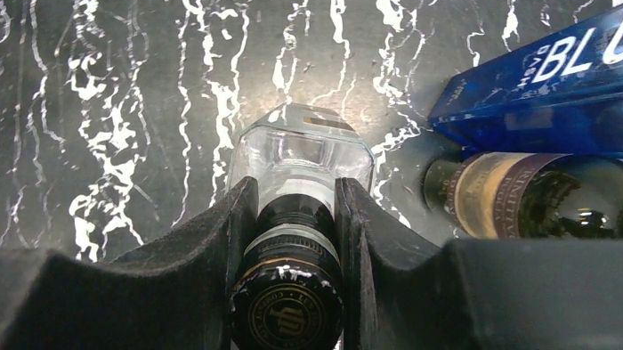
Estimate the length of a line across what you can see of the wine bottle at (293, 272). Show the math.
True size ≈ 2.8 cm
Endpoints: (238, 272), (341, 272)
Size in the image = 341 - 238 = 103 px
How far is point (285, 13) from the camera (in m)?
0.379
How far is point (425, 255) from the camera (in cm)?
7.5
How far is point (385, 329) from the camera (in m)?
0.062
